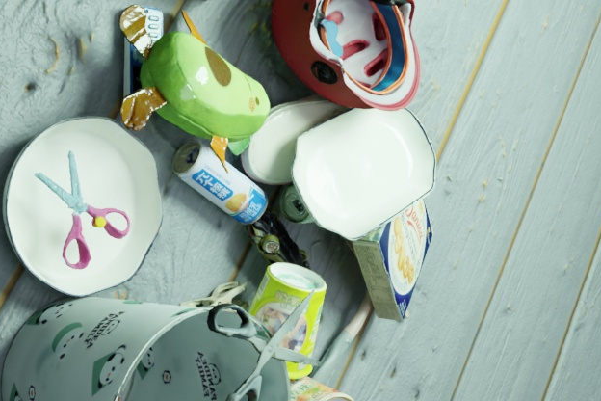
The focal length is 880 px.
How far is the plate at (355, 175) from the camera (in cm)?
122.2
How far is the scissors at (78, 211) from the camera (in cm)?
97.2
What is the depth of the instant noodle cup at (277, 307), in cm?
116.0
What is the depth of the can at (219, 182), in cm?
114.0
